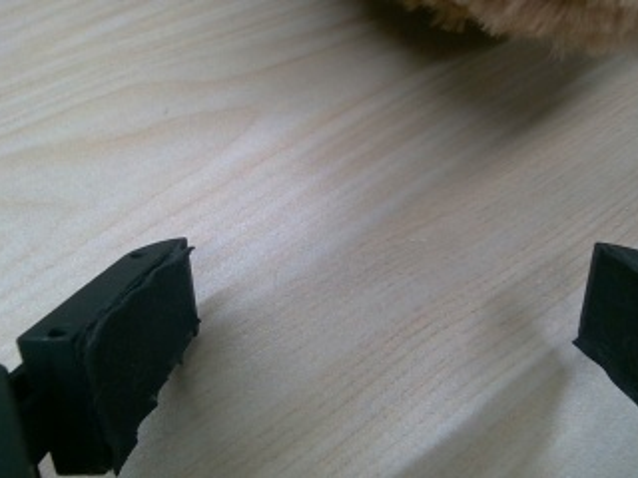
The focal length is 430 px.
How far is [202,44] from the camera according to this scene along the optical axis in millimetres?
144

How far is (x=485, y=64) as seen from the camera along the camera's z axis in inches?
5.64

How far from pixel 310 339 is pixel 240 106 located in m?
0.074

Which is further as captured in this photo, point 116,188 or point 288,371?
point 116,188

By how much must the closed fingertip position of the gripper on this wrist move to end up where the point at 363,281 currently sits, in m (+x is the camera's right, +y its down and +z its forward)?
(-0.006, 0.003, -0.004)

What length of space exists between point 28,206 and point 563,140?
15.3cm

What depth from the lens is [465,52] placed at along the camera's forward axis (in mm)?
146

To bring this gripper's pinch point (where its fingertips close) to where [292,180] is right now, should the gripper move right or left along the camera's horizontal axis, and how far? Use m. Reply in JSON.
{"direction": "left", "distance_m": 0.025}

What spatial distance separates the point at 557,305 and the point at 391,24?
10.8 centimetres

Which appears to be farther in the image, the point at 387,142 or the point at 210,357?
the point at 387,142

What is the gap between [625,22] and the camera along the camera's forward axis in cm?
8.3

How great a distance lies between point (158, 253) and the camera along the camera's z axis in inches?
3.24

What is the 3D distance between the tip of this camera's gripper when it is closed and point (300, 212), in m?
0.027

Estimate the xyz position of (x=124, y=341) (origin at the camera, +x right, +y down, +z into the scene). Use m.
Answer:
(-0.029, 0.016, 0.068)

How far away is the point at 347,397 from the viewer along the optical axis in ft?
0.318

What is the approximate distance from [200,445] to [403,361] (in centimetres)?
4.8

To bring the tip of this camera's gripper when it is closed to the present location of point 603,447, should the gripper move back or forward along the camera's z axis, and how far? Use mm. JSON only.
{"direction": "back", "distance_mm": 21}

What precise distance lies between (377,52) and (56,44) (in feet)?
0.337

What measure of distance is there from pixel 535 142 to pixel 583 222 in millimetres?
29

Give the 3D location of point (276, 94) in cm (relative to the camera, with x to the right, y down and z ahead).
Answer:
(-1.3, -4.5, 13.5)

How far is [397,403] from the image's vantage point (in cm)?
9.6

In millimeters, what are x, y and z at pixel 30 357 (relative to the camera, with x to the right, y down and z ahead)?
(-38, 16, 60)

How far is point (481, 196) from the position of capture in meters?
0.120

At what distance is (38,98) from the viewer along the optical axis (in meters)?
0.132
